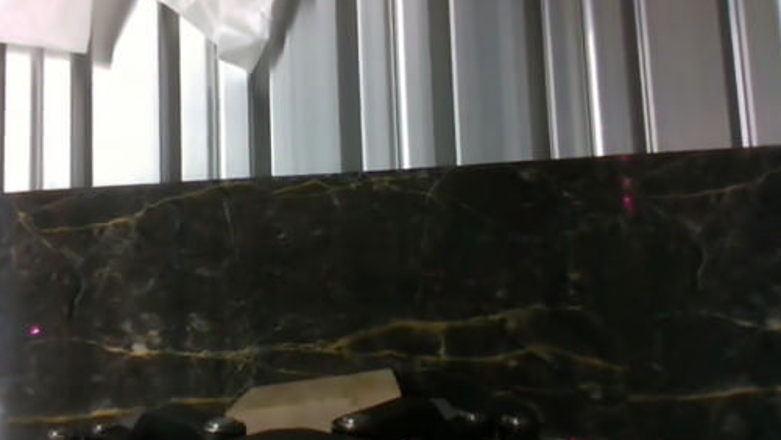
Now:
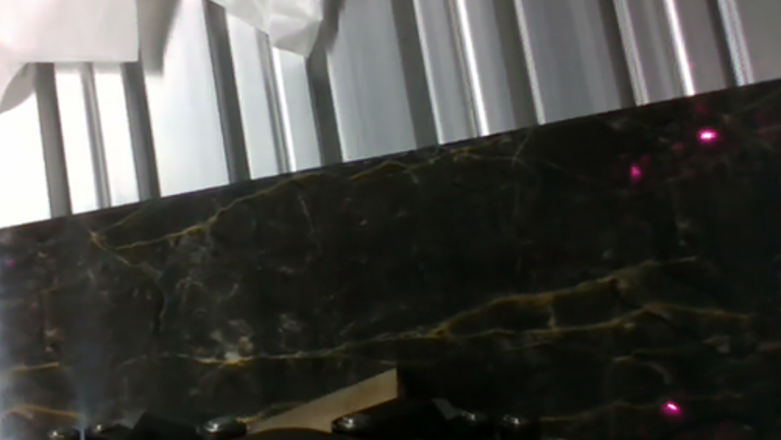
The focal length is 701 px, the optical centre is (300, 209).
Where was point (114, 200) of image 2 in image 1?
[46, 184]
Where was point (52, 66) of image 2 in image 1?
[4, 45]
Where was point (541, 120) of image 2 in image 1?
[459, 162]
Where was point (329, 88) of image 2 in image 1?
[267, 103]
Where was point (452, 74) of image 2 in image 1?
[383, 106]
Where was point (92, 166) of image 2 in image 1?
[30, 148]
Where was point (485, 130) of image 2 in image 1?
[407, 163]
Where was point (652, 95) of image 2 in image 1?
[563, 151]
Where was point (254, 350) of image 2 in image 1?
[161, 344]
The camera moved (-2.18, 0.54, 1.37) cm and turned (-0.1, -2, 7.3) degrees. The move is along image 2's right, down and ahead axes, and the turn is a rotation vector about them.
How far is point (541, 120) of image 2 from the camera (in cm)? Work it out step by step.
In image 1: (459, 162)
Lens distortion: small
Corrected for the turn = (459, 162) rotated by (0.1, 2, -7.3) degrees = (477, 139)
Parallax in x = 477 − 541 = -64 px
Pixels from centre = 477 − 300 = 177 px
Depth = (focal length × move right − pixels from centre × move ahead) / parallax = (701 × (-2.18) − 177 × 1.37) / (-64) = (-1528.18 − 242.49) / (-64) = -1770.67 / (-64) = 27.7 cm
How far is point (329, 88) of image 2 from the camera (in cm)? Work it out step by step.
In image 1: (267, 103)
Lens distortion: small
Corrected for the turn = (267, 103) rotated by (0.1, 2, -7.3) degrees = (278, 105)
Parallax in x = 278 − 329 = -51 px
Pixels from centre = 278 − 300 = -22 px
Depth = (focal length × move right − pixels from centre × move ahead) / parallax = (701 × (-2.18) − (-22) × 1.37) / (-51) = (-1528.18 − (-30.14)) / (-51) = -1498.04 / (-51) = 29.4 cm
